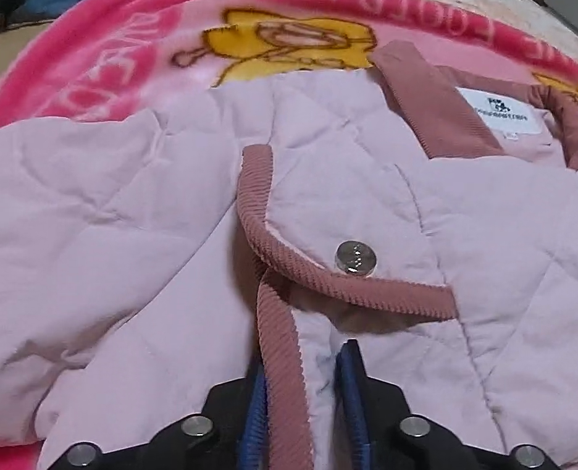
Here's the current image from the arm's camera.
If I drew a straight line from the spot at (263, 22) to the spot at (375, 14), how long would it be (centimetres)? 14.4 centimetres
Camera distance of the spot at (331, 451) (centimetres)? 9.5 centimetres
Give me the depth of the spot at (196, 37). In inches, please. 12.4 inches
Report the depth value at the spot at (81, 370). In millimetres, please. 117 millimetres
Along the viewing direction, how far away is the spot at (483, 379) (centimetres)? 11.0 centimetres
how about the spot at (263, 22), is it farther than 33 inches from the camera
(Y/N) N
